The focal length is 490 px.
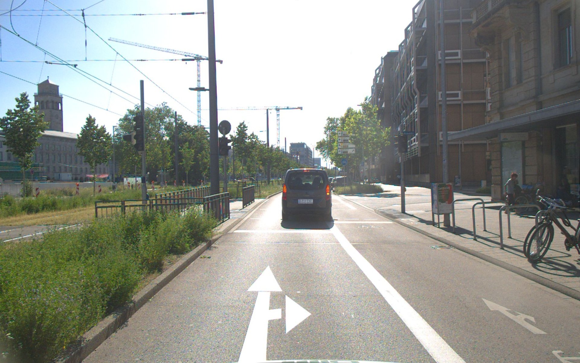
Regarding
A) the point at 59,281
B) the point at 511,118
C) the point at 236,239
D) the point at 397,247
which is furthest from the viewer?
the point at 511,118

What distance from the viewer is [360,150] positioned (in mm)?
55555

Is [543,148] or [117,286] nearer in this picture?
[117,286]

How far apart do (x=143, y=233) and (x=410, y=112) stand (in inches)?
2188

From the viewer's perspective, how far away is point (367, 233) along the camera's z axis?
43.7 ft

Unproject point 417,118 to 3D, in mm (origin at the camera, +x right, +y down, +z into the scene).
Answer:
(13424, -6232, 53213)

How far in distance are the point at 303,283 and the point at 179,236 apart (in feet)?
12.2

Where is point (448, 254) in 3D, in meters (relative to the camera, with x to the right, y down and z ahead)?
(3.14, 1.47, 9.99)

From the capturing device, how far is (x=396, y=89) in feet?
240

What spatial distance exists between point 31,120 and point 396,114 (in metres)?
57.7

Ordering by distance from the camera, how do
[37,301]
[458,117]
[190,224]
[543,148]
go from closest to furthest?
[37,301] < [190,224] < [543,148] < [458,117]

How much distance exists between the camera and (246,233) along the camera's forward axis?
13.3 meters

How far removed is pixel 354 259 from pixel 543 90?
49.5ft

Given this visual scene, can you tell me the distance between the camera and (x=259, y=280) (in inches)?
289

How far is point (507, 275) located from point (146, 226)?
22.2ft

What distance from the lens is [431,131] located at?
52733mm

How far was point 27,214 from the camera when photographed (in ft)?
75.6

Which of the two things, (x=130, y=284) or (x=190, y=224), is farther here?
(x=190, y=224)

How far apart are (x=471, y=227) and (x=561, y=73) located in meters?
8.97

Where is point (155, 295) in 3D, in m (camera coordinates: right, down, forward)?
(-1.78, 1.42, 6.24)

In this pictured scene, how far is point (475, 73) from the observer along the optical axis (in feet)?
170

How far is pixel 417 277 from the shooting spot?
7.69 meters

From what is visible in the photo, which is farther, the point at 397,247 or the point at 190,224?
the point at 397,247
